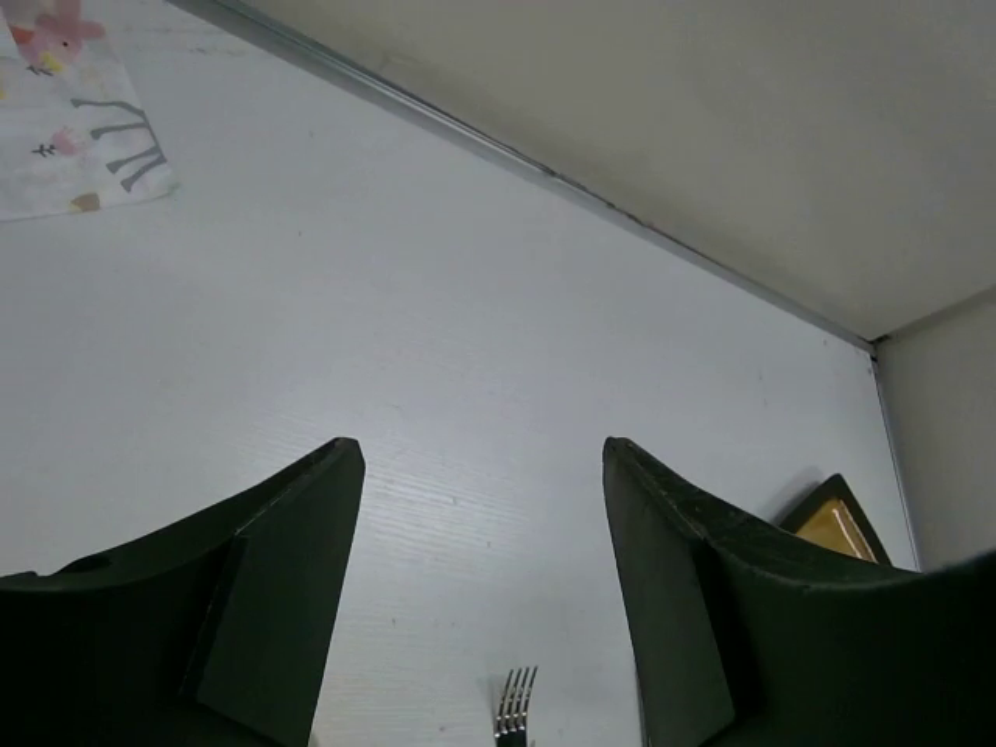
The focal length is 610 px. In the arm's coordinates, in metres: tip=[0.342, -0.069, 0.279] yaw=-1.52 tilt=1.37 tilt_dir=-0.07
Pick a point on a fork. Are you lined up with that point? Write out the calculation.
Fork: at (517, 693)
Going straight down, the gripper lands at: (257, 578)
Gap right in the picture ≈ 0.182 m
Gap up in the picture ≈ -0.062 m
Picture right, in the arm's axes = (cos(yaw), sin(yaw)) = (cos(-1.52), sin(-1.52)) = (0.051, -0.999)
Picture up, in the arm's axes = (-sin(yaw), cos(yaw)) = (0.999, 0.051)
Move = gap right × picture right + gap up × picture up = 0.182 × (0.051, -0.999) + (-0.062) × (0.999, 0.051) = (-0.053, -0.185) m
New position = tip + move = (0.342, -0.069) + (-0.053, -0.185) = (0.289, -0.254) m
Distance to move = √((-0.053)² + (-0.185)²) = 0.192 m
Lined up (within 0.02 m)? 0.192 ≥ 0.02, so no
